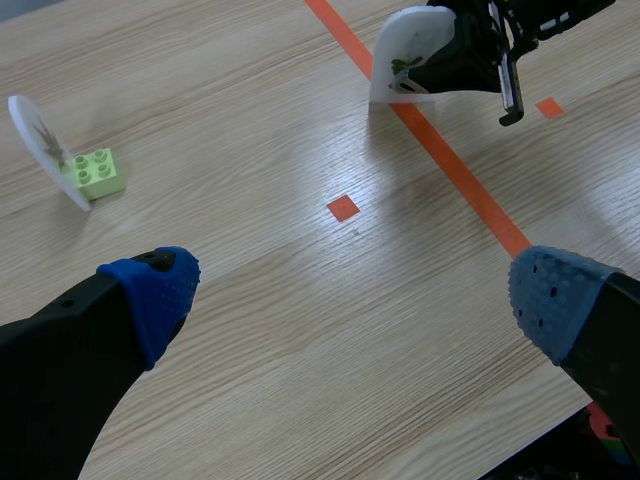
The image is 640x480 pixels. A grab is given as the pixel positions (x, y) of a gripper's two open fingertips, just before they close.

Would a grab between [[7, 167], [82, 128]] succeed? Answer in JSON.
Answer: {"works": true}

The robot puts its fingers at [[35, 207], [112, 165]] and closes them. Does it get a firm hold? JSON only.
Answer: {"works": false, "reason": "misses"}

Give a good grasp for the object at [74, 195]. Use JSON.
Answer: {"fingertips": [[18, 148], [71, 139]]}

